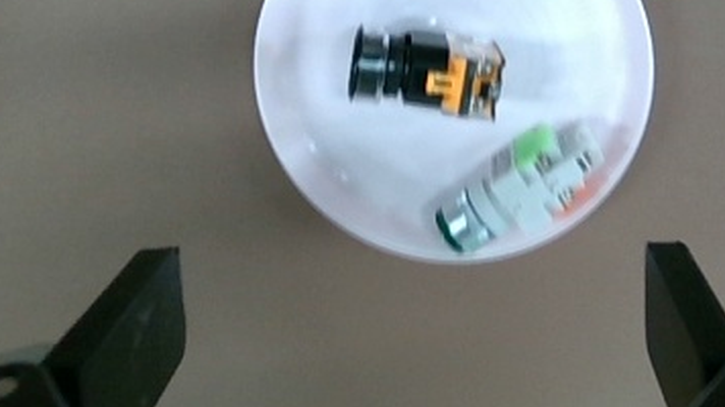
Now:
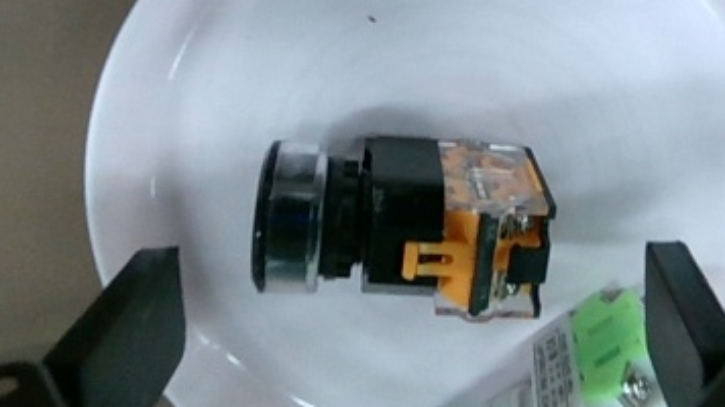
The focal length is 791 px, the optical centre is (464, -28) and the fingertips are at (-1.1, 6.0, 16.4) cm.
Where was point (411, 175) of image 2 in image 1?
[432, 43]
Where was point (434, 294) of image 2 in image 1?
[441, 104]
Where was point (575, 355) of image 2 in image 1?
[513, 153]
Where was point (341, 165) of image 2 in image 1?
[395, 39]
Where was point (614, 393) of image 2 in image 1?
[531, 161]
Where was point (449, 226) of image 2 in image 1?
[451, 67]
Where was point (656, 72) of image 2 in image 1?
[564, 1]
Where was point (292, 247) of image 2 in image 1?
[370, 75]
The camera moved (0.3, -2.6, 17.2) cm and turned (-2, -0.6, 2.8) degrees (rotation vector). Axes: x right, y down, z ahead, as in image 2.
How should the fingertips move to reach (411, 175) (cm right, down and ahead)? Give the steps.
In image 1: (432, 43)
Lens distortion: small
With the camera's turn undone = (432, 43) rotated by (2, 0.6, -2.8) degrees = (443, 17)
Parallax in y = 17 - 175 = -158 px
Pixels from centre = 17 - (-28) = 45 px
Depth = (focal length * move down - pixels from centre * move ahead) / parallax = (791 * (-2.6) - 45 * 17.2) / (-158) = (-2056.6 - 774) / (-158) = -2830.6 / (-158) = 17.9 cm
Right of the camera = (x - centre x) * depth / focal length = (411 - 464) * 17.9 / 791 = -1.2 cm
Down from the camera = (y - centre y) * depth / focal length = (175 - (-28)) * 17.9 / 791 = 4.6 cm
From the fingertips = (right, down, depth) - fingertips = (-1.2, 4.6, 17.9) - (-1.1, 6.0, 16.4) = (-0.1, -1.4, 1.5) cm
Would closing now pinch that exact spot? no
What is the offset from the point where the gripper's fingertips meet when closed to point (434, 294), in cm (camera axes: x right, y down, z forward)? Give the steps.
In image 1: (441, 104)
Lens distortion: small
With the camera's turn undone = (441, 104) rotated by (2, 0.6, -2.8) degrees = (455, 77)
Parallax in y = 77 - 294 = -217 px
Pixels from centre = 77 - (-28) = 105 px
Depth = (focal length * move down - pixels from centre * move ahead) / parallax = (791 * (-2.6) - 105 * 17.2) / (-217) = (-2056.6 - 1806) / (-217) = -3862.6 / (-217) = 17.8 cm
Right of the camera = (x - centre x) * depth / focal length = (434 - 464) * 17.8 / 791 = -0.7 cm
Down from the camera = (y - centre y) * depth / focal length = (294 - (-28)) * 17.8 / 791 = 7.2 cm
From the fingertips = (right, down, depth) - fingertips = (-0.7, 7.2, 17.8) - (-1.1, 6.0, 16.4) = (0.4, 1.2, 1.4) cm
Would closing now pinch that exact spot? maybe
